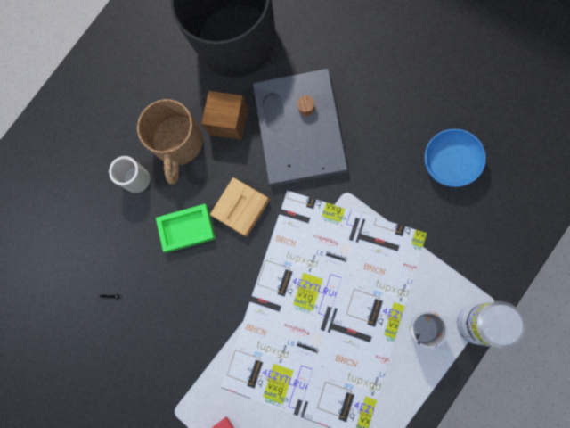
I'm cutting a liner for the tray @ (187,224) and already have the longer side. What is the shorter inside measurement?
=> 3.9cm
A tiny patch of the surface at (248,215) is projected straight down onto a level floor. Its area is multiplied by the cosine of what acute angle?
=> 0°
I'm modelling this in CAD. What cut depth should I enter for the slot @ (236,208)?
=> 0.4cm
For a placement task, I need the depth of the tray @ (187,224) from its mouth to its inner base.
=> 1.0cm
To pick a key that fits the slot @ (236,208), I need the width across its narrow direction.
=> 1.0cm
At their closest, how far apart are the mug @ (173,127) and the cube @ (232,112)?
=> 1.0cm
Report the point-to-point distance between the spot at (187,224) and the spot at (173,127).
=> 15.5cm
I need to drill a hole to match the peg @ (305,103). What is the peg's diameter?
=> 2.5cm
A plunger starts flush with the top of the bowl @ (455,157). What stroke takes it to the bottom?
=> 2.1cm
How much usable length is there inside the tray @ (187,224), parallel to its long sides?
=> 6.3cm
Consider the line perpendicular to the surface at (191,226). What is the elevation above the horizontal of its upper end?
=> 90°
